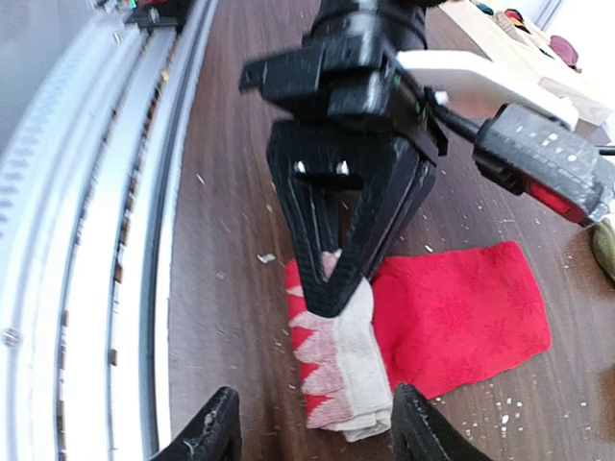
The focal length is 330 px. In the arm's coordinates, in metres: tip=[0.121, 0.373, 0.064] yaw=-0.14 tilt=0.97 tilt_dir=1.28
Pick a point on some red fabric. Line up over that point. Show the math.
Red fabric: pixel (459, 317)
Spot straight below the gripper: (292, 405)
Gap right in the picture ≈ 0.098 m
Gap up in the picture ≈ 0.043 m
Picture right, in the arm's axes = (cos(yaw), sin(yaw)) = (cos(-0.14), sin(-0.14)) = (0.990, -0.140)
Picture up, in the arm's axes = (-sin(yaw), cos(yaw)) = (0.140, 0.990)
Move = gap right × picture right + gap up × picture up = 0.098 × (0.990, -0.140) + 0.043 × (0.140, 0.990) = (0.103, 0.029) m
Goal = tip + move = (0.121, 0.373) + (0.103, 0.029) = (0.224, 0.402) m
Length of the move = √(0.103² + 0.029²) = 0.107 m
Lined up before the move (within 0.02 m)? 0.107 ≥ 0.02, so no
